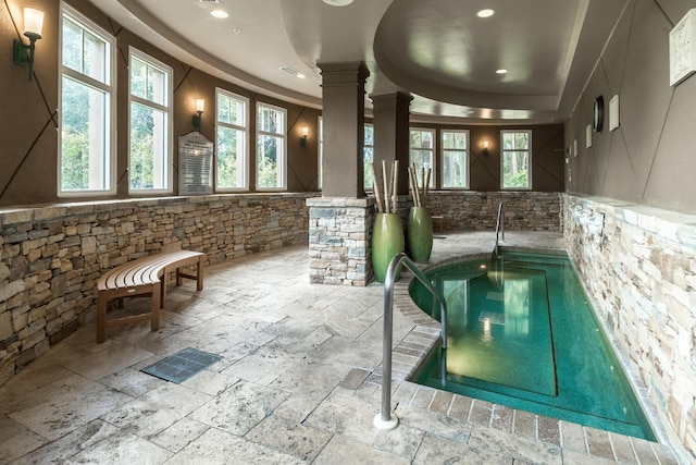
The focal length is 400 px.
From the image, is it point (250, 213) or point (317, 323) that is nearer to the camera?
point (317, 323)

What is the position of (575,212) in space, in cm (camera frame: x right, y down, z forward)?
(346, -30, 612)

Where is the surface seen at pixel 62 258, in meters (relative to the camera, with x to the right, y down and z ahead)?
(-2.31, 0.21, 3.25)

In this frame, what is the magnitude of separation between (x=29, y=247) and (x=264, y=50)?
4.00 meters

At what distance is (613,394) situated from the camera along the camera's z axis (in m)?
2.57

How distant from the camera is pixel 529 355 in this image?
3.17 metres

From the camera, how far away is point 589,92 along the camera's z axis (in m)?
5.68

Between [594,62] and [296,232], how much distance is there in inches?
227

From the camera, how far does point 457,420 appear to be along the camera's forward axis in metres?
2.05

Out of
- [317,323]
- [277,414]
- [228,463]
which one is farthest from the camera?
[317,323]

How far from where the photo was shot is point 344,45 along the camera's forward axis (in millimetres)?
4293

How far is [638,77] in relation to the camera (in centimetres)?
314

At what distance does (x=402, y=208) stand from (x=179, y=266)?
3.43 m

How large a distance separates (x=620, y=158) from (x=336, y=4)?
2958 mm

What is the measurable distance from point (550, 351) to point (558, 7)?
3577 mm

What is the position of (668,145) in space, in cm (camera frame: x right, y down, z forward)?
(202, -55, 254)

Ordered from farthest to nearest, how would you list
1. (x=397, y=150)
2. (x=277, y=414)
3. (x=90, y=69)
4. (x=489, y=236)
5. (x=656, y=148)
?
1. (x=489, y=236)
2. (x=397, y=150)
3. (x=90, y=69)
4. (x=656, y=148)
5. (x=277, y=414)

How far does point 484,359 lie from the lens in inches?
121

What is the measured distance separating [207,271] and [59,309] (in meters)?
2.55

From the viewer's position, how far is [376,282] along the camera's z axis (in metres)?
5.08

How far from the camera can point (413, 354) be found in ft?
9.24

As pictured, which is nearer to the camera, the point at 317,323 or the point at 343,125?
the point at 317,323

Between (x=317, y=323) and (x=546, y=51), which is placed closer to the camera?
(x=317, y=323)
